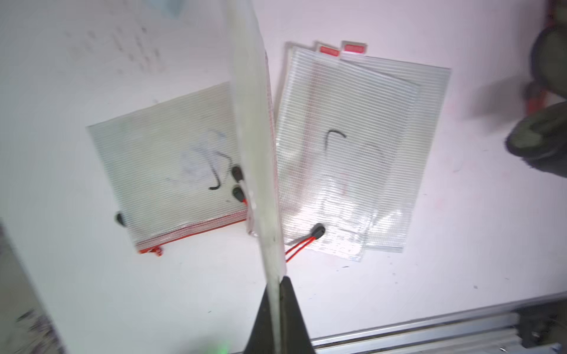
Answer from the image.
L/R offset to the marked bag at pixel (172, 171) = left: 0.15 metres
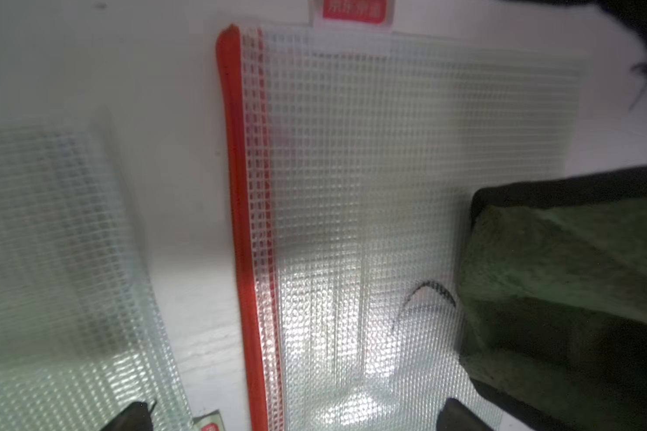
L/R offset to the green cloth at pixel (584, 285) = right: 0.09 metres
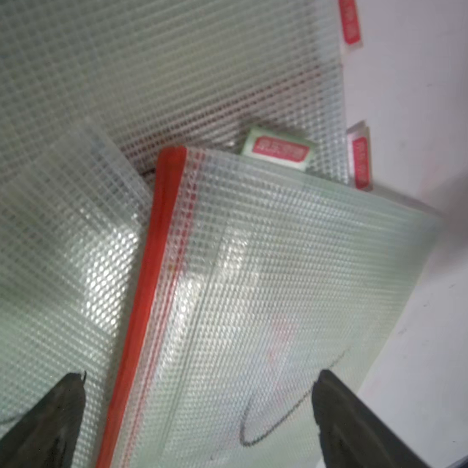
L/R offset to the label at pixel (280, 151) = right: 0.03 metres
